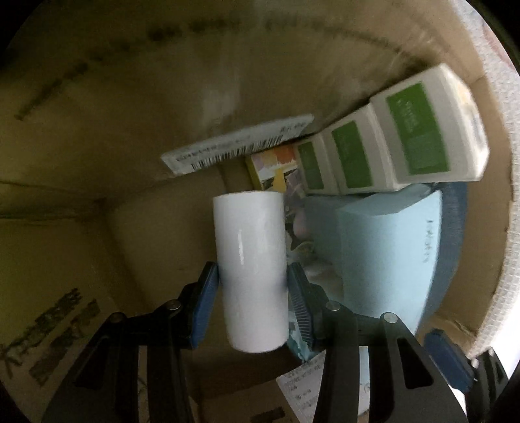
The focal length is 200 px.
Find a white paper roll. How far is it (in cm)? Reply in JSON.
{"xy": [250, 222], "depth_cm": 9.9}
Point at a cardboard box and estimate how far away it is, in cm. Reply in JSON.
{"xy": [96, 216], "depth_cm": 15.1}
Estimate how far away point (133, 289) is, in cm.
16.7
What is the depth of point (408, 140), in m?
0.063
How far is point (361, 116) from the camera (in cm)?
8.1
